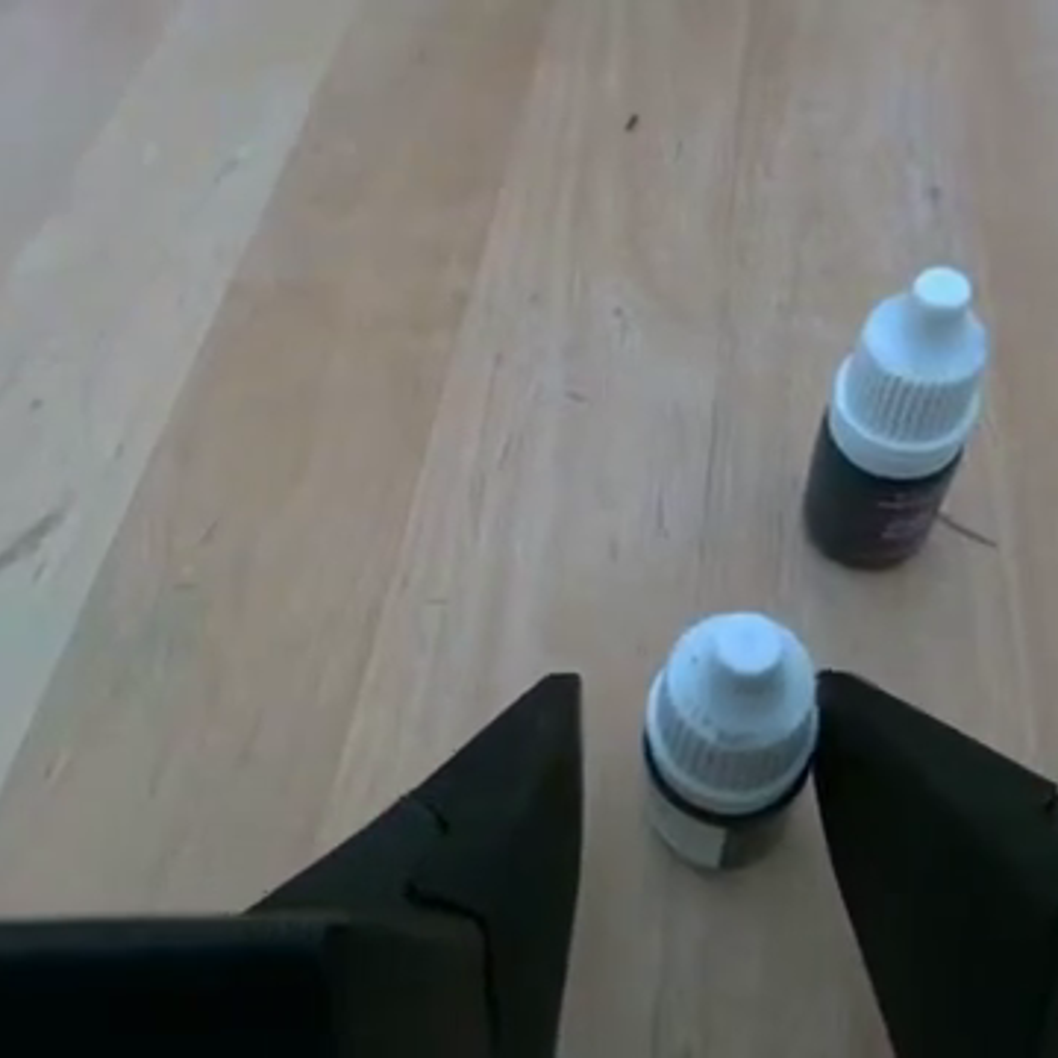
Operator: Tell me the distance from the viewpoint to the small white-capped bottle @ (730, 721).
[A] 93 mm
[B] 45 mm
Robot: A
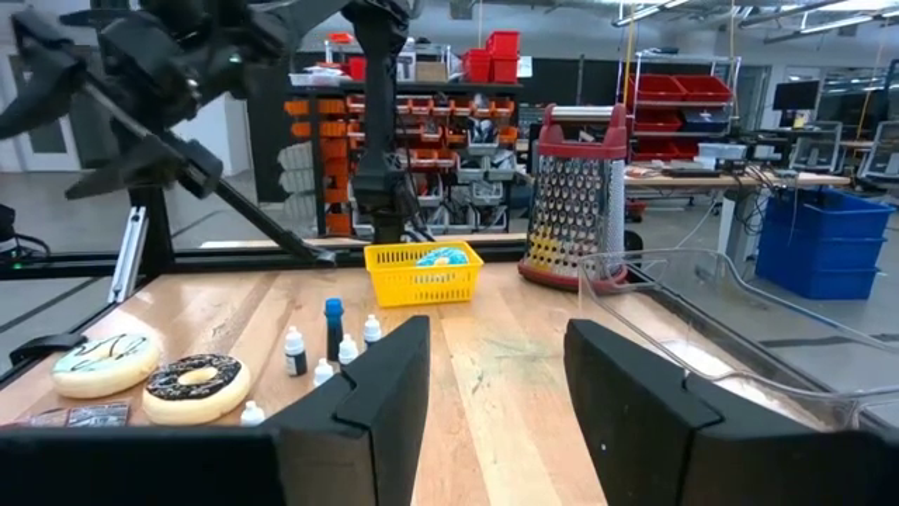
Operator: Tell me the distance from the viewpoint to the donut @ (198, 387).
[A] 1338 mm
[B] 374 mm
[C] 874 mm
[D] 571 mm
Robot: B
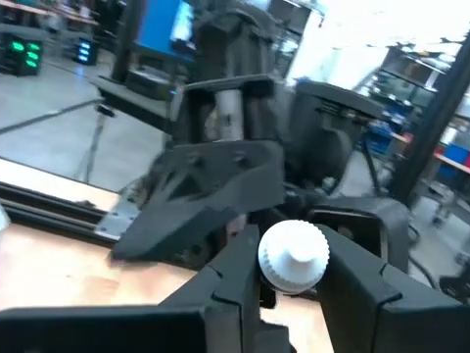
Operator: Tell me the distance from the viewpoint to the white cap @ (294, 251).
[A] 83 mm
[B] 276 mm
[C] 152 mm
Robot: A
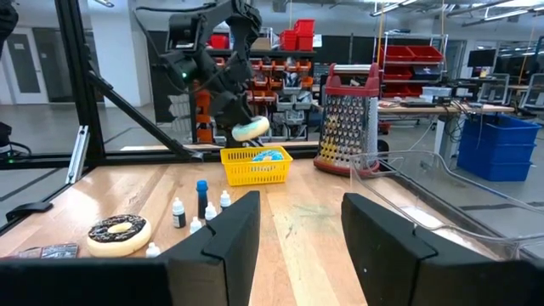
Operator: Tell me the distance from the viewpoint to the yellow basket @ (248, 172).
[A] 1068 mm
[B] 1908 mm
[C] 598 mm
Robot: C
